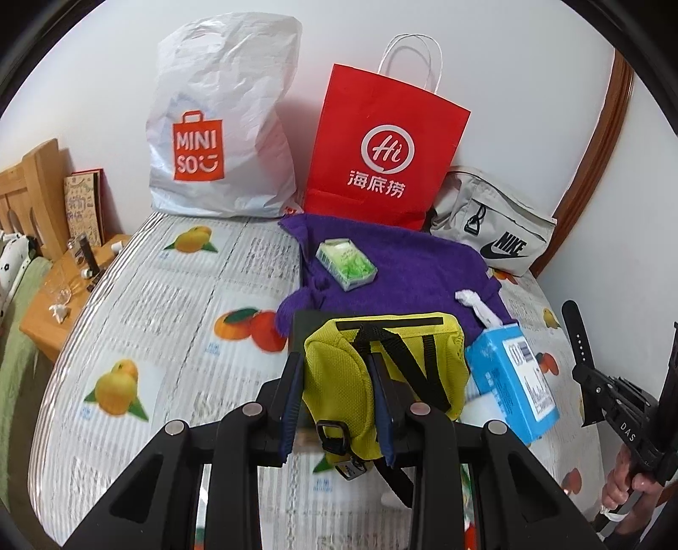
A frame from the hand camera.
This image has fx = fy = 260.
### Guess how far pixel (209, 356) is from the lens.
239 mm.

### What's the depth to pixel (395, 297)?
359 mm.

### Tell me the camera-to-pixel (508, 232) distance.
438 mm.

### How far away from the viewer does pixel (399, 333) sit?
139 mm.

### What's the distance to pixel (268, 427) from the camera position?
70 mm.

